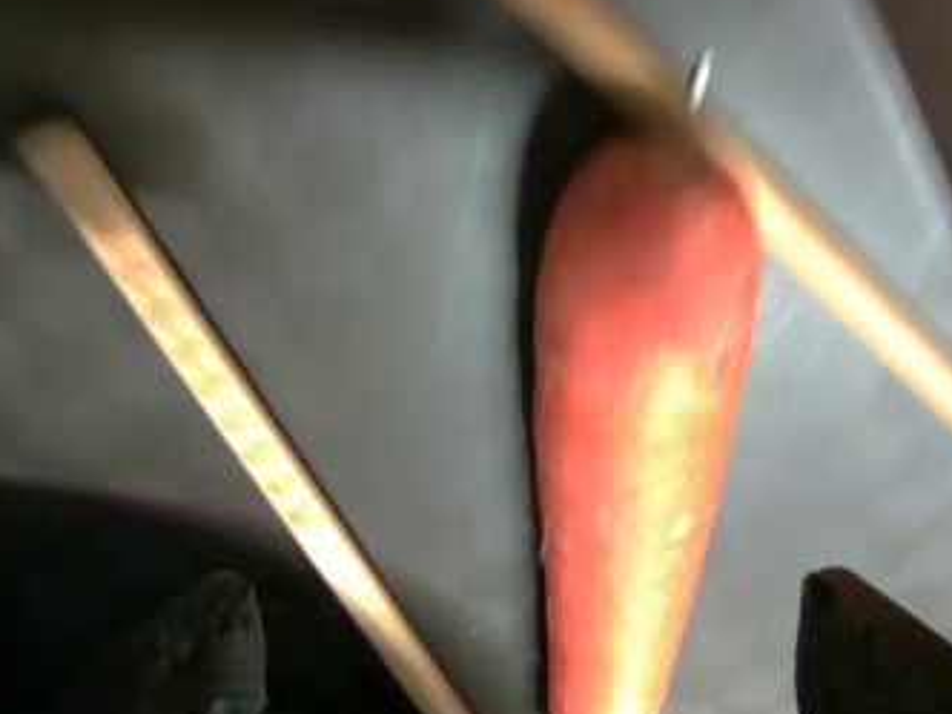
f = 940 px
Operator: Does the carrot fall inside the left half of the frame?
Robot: no
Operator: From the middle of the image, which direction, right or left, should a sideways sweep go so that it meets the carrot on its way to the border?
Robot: right
